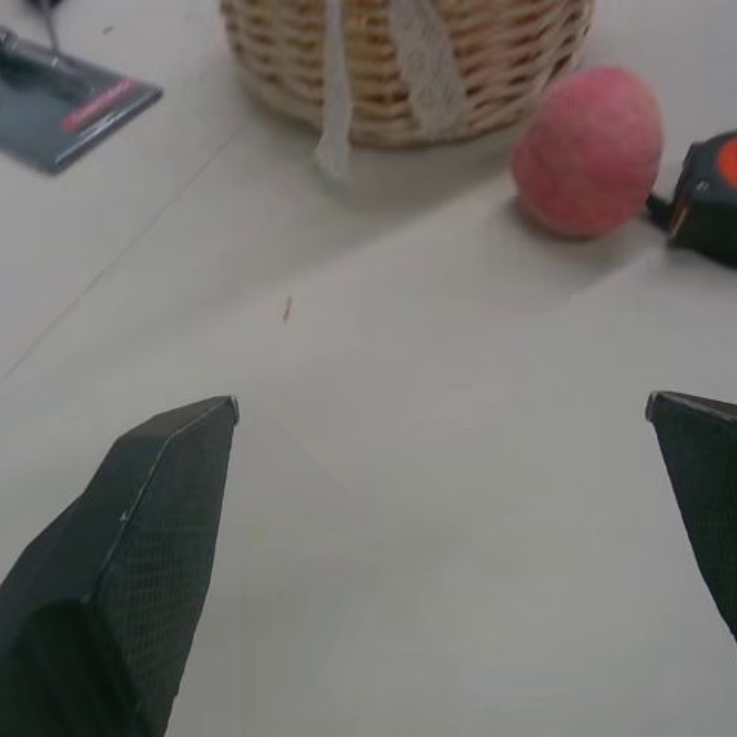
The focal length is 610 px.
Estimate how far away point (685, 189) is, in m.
0.244
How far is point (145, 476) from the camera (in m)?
0.068
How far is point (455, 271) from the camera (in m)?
0.273
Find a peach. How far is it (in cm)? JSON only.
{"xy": [588, 149], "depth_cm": 23.9}
